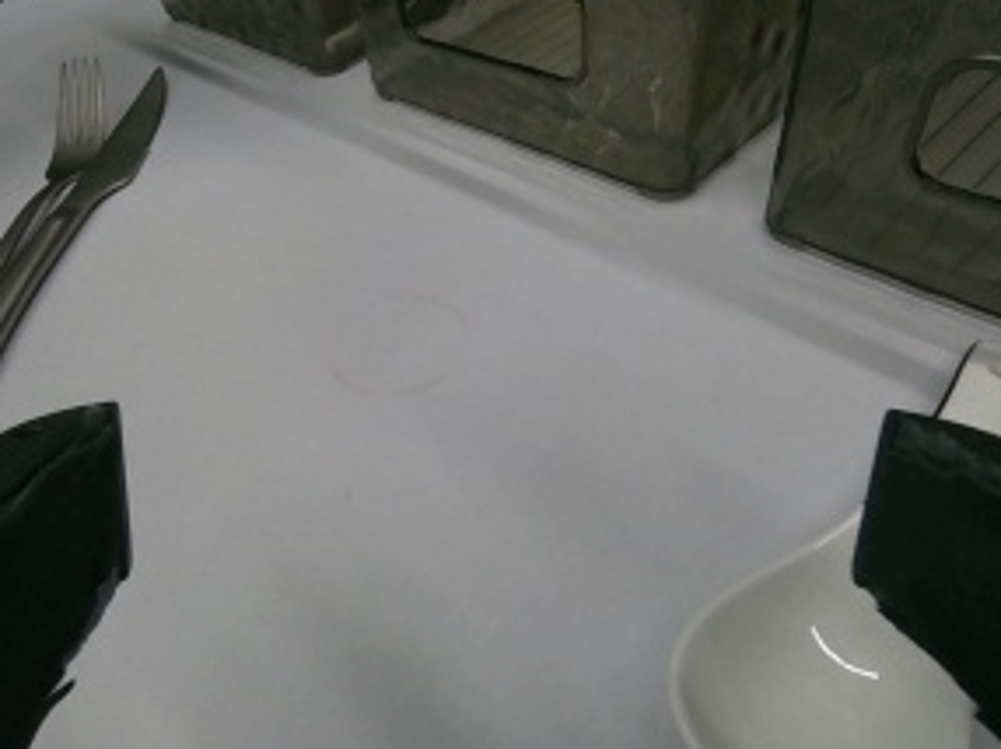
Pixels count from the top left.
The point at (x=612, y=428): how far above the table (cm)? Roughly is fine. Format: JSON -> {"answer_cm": 0}
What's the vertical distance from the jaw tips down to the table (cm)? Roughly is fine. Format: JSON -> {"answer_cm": 6}
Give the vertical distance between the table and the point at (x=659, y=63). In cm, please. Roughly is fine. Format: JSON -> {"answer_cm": 4}
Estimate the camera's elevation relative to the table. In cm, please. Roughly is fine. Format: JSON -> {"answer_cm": 15}
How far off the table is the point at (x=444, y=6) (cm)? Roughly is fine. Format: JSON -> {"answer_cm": 4}
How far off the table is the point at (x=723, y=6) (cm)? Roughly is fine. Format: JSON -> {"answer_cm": 5}
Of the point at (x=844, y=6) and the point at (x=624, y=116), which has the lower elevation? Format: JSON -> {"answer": "point at (x=624, y=116)"}
